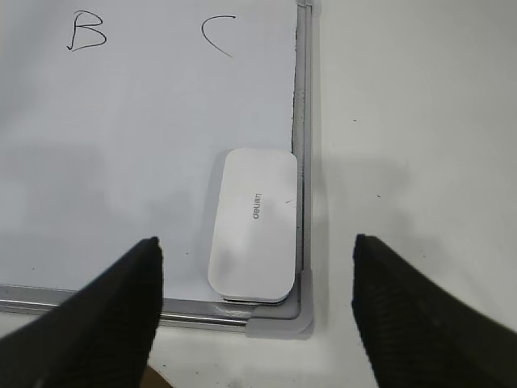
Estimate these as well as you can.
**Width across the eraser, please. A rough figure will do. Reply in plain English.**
It measures about 6 centimetres.

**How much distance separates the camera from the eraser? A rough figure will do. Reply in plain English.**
It's roughly 30 centimetres from the lens.

